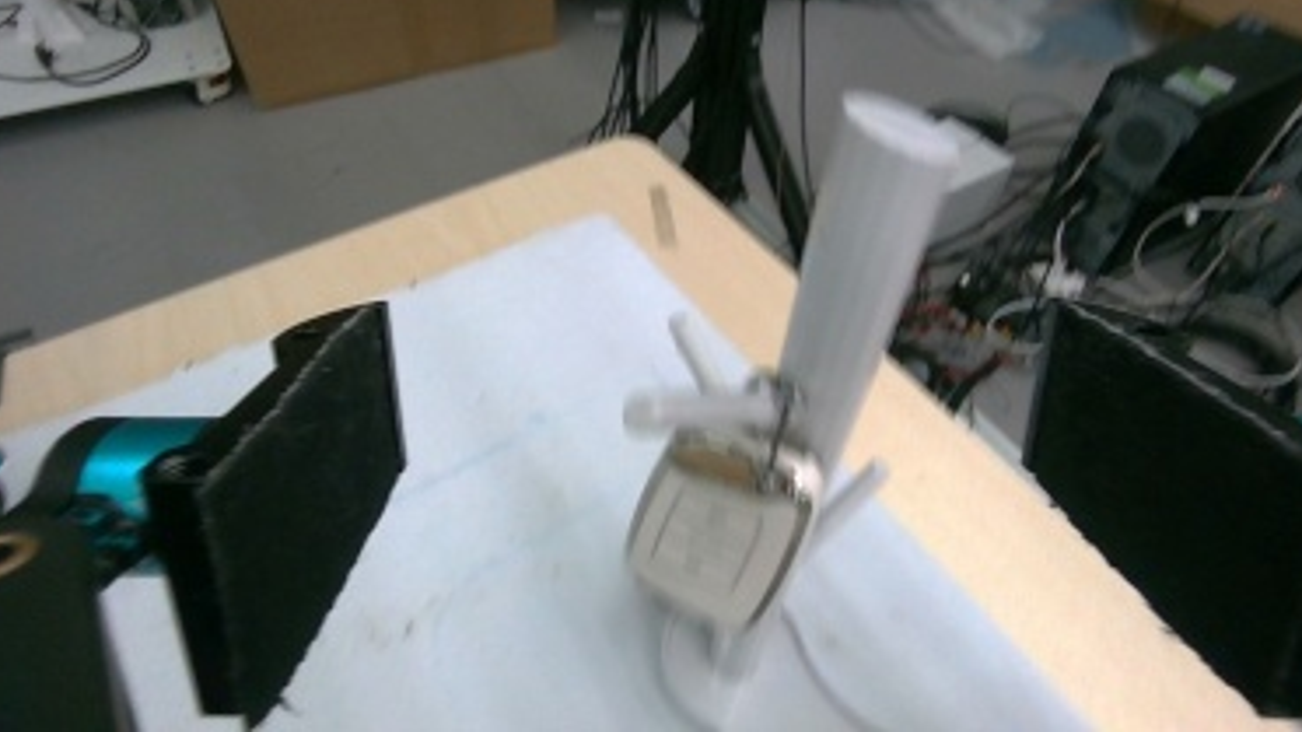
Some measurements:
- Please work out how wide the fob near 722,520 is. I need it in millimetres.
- roughly 39 millimetres
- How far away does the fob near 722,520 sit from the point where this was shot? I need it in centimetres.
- Roughly 18.3 centimetres.
